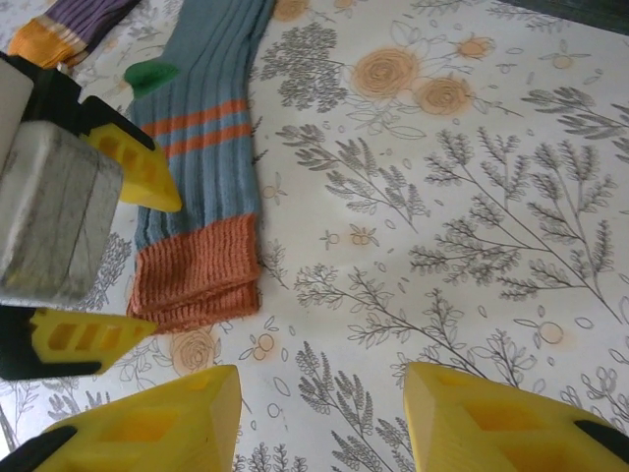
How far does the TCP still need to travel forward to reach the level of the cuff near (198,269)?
About 11.2 cm.
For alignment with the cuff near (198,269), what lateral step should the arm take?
That's 6.5 cm left.
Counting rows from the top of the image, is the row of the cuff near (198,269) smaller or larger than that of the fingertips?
The row number is smaller for the cuff near (198,269).
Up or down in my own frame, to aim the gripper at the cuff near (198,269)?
It's down in the gripper's frame.
